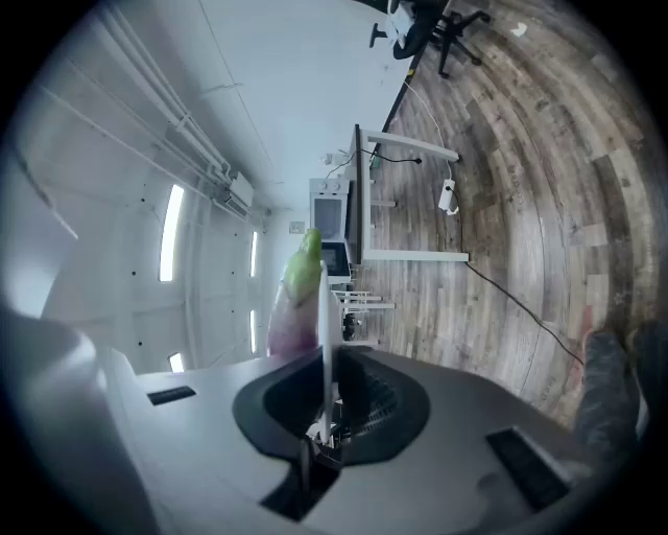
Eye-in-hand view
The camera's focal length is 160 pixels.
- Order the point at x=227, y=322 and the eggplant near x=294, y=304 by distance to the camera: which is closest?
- the eggplant near x=294, y=304
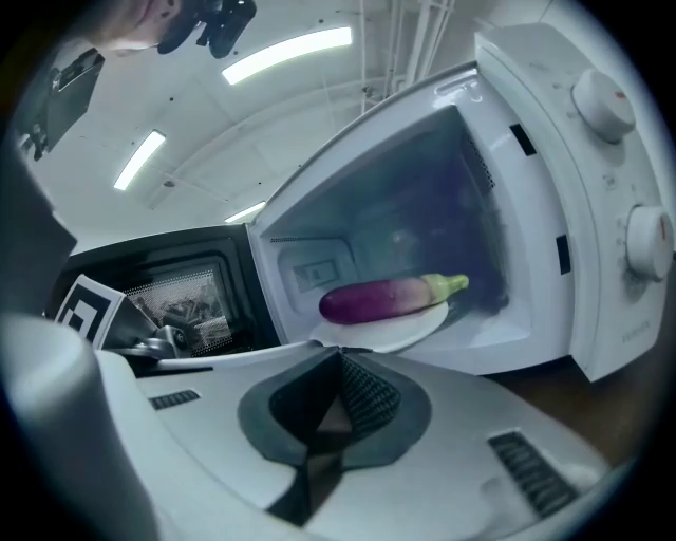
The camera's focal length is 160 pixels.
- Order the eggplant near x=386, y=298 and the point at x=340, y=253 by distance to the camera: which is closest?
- the eggplant near x=386, y=298
